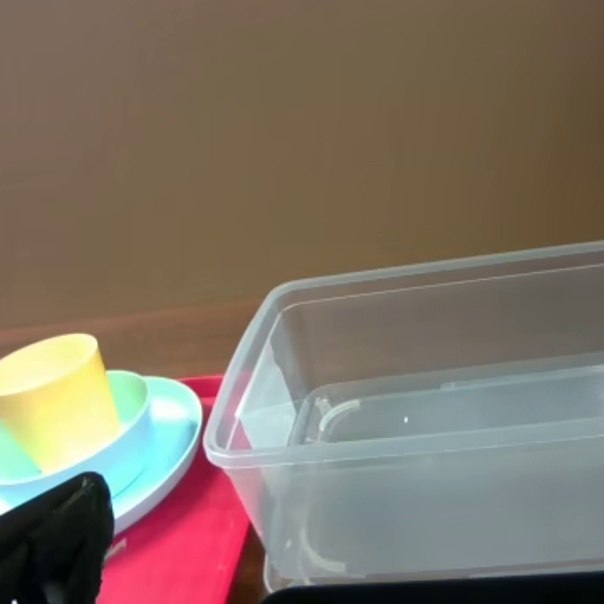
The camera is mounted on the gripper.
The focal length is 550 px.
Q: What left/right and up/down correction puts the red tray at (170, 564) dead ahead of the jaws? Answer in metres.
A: Left 0.116 m, then down 0.194 m
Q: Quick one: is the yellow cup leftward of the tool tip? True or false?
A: True
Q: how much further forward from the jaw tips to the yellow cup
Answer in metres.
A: 0.209 m
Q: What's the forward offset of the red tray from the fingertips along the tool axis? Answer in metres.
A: 0.145 m
